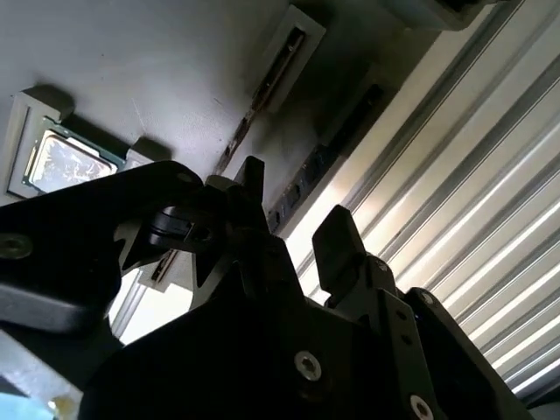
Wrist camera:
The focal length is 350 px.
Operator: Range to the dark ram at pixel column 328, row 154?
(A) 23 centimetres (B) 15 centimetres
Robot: B
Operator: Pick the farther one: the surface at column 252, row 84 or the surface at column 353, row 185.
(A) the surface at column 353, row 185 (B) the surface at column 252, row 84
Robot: A
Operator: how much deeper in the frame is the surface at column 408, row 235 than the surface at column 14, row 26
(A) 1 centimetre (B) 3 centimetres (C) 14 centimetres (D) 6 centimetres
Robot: D
